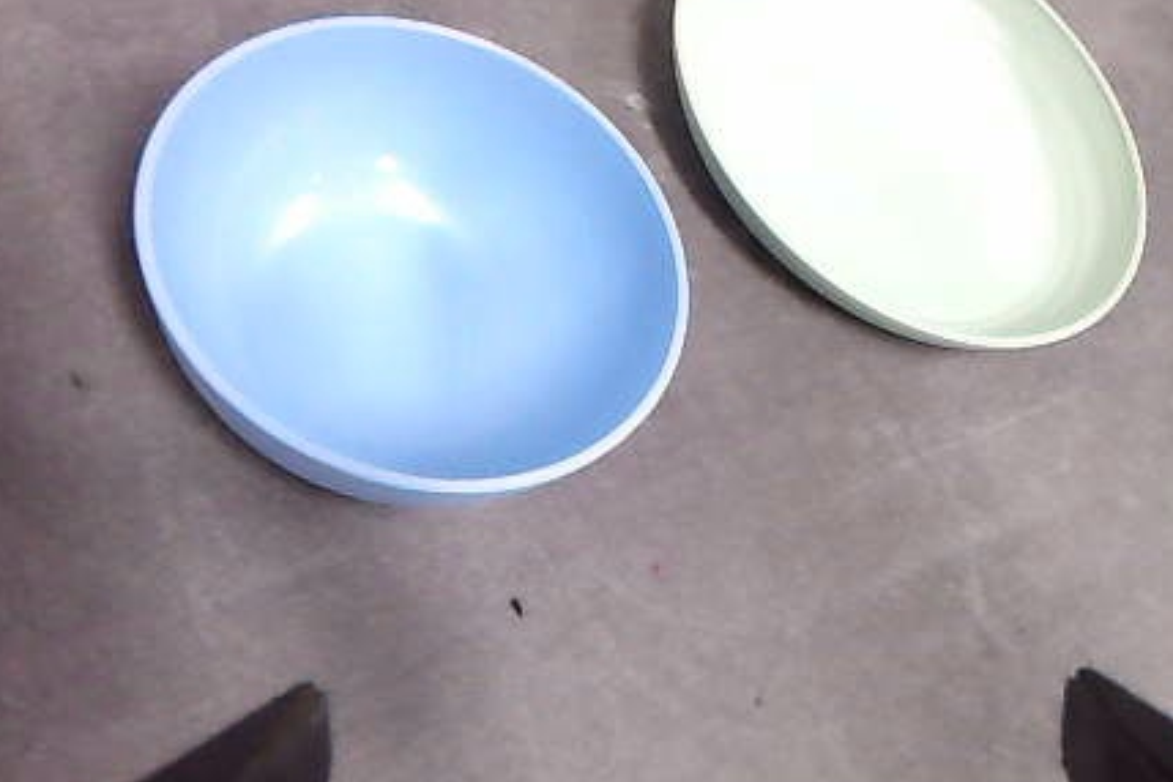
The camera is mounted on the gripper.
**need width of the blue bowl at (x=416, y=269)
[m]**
0.137

